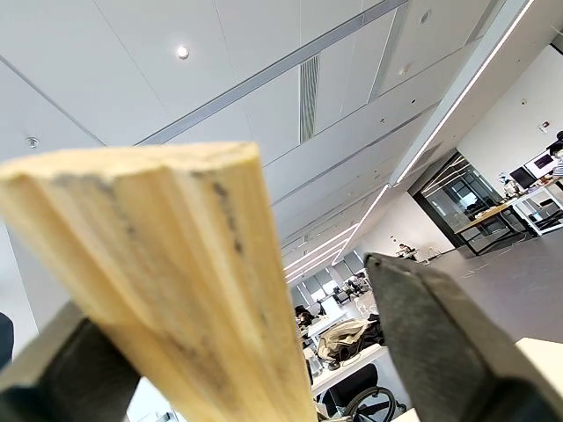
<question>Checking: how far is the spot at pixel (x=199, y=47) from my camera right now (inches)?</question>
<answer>64.7 inches</answer>
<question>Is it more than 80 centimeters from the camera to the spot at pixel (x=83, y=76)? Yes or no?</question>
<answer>yes</answer>
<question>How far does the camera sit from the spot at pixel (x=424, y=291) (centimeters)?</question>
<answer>6.3 centimeters</answer>
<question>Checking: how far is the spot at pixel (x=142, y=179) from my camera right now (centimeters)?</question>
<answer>4.8 centimeters</answer>
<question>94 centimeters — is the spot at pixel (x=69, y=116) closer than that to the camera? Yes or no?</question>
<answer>no</answer>
